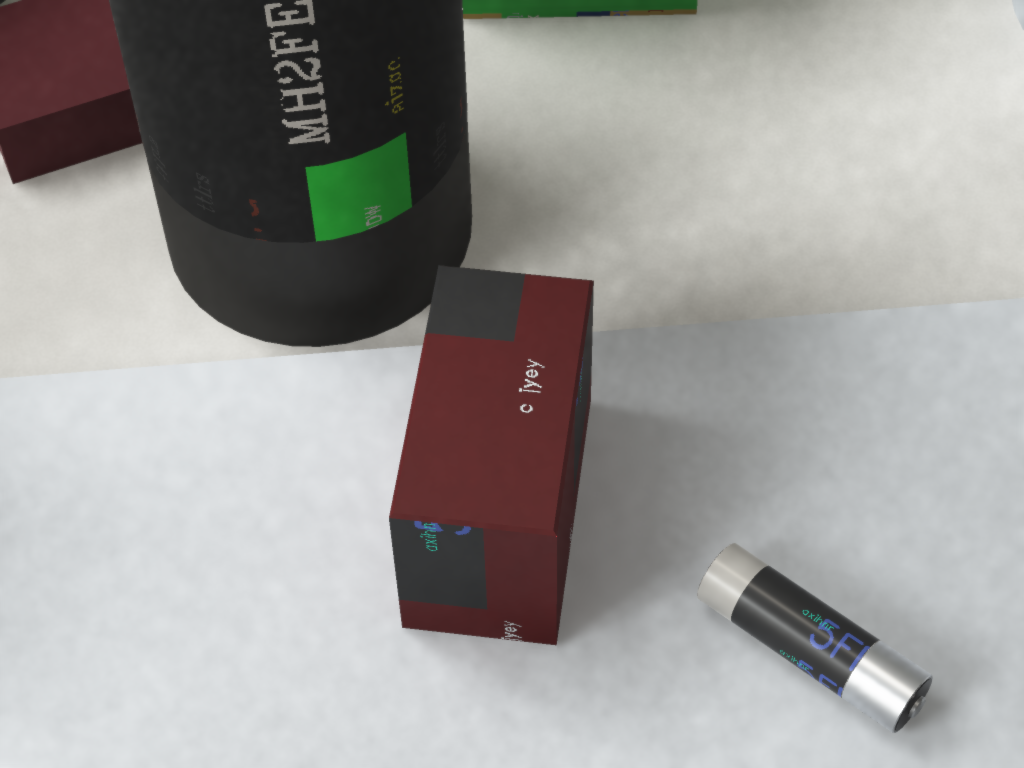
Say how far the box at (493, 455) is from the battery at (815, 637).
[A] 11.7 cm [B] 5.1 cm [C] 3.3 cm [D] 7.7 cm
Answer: [D] 7.7 cm
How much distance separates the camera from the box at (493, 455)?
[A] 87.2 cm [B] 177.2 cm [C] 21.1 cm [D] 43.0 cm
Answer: [D] 43.0 cm
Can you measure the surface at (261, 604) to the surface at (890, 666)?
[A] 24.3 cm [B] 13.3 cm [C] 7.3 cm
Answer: [B] 13.3 cm
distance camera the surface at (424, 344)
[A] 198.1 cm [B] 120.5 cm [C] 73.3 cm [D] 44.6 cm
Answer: [D] 44.6 cm
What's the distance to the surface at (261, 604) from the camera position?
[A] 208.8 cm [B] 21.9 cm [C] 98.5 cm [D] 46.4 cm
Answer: [D] 46.4 cm
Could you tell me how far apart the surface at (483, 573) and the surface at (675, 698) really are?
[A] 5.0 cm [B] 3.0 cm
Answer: [A] 5.0 cm
